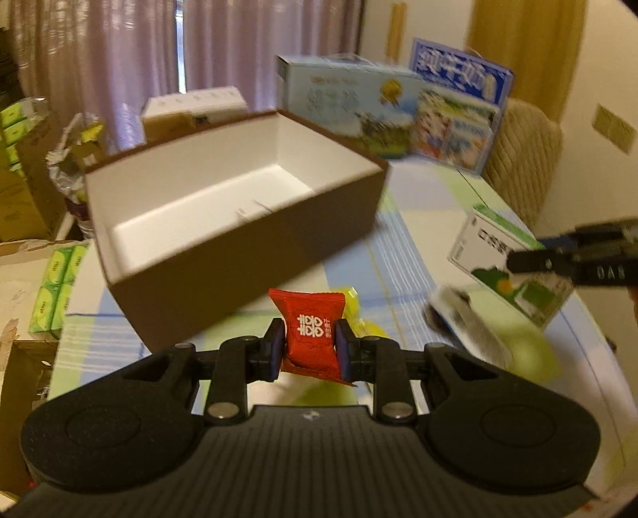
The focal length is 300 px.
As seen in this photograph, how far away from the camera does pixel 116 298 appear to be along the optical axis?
0.195 m

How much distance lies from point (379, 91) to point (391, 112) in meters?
0.055

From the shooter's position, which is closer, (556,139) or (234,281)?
(234,281)

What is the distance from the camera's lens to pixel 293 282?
0.361 metres

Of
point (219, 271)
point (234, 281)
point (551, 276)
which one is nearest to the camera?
point (551, 276)

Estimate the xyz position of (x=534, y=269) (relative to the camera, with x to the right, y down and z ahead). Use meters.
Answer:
(0.162, 0.012, 0.171)

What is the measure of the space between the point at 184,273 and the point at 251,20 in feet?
4.502

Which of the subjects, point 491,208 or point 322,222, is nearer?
point 322,222

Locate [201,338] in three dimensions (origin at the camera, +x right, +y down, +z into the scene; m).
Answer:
(-0.118, 0.091, 0.295)

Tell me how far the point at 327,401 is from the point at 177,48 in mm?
1456

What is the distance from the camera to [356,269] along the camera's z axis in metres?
0.386

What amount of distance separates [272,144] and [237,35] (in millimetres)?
1007

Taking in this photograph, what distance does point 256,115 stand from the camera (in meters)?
0.454

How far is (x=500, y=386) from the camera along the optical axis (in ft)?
0.199

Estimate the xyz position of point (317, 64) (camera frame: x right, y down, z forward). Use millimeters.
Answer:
(10, -322, 434)

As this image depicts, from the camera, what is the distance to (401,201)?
509 millimetres

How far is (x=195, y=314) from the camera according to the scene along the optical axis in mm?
274

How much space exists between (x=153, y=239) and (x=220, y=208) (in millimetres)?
116

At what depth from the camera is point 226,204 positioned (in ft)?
1.491

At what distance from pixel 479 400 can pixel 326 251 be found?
32.0cm

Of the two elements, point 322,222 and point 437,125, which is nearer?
point 322,222

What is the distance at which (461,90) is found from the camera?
510 millimetres

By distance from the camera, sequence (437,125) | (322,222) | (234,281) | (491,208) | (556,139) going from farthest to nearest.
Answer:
(556,139) > (437,125) > (491,208) > (322,222) > (234,281)
